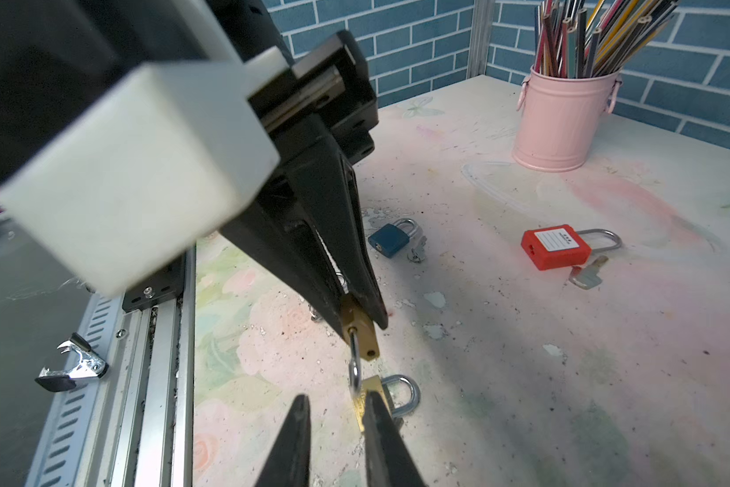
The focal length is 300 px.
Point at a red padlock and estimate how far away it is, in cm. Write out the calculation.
Position in the image: (556, 248)
Edge pixels: (525, 251), (619, 237)
Size in the image = √((619 − 525)² + (251 − 237)²) = 95 px
Real size ≈ 9.9 cm
Depth = focal length × real size / size in the image = 300 × 9.9 / 95 = 31.3 cm
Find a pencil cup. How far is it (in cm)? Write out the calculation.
Position in the image: (564, 104)
Edge pixels: (561, 171), (570, 79)
Size in the image = √((570 − 561)² + (171 − 79)²) = 92 px
Real size ≈ 11.2 cm
Depth = focal length × real size / size in the image = 300 × 11.2 / 92 = 36.5 cm
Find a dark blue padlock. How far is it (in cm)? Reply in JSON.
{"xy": [388, 238], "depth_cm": 36.1}
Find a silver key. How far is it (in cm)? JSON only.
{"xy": [585, 279], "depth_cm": 29.2}
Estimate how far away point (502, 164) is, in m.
0.452
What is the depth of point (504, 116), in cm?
56.1
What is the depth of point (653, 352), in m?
0.238
